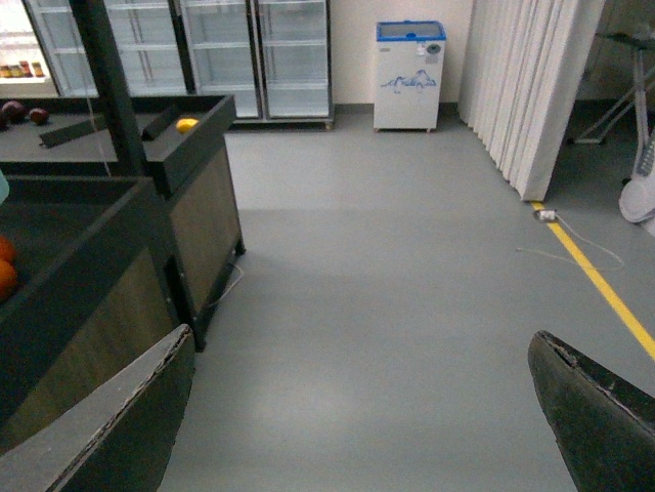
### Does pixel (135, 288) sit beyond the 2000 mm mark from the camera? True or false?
false

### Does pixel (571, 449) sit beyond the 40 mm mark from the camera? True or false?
true

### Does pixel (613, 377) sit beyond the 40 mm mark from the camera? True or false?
true

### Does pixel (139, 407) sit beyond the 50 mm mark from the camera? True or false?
true

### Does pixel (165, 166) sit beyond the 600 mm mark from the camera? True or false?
true

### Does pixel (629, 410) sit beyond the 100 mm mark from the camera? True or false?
false

